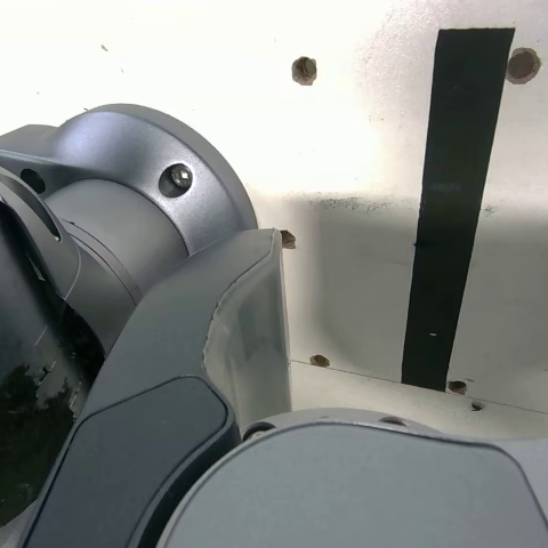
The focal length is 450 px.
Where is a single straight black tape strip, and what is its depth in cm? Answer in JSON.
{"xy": [457, 207], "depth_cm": 15.5}
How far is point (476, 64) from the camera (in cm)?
12.9
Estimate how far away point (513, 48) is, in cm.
12.4
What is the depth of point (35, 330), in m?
0.117
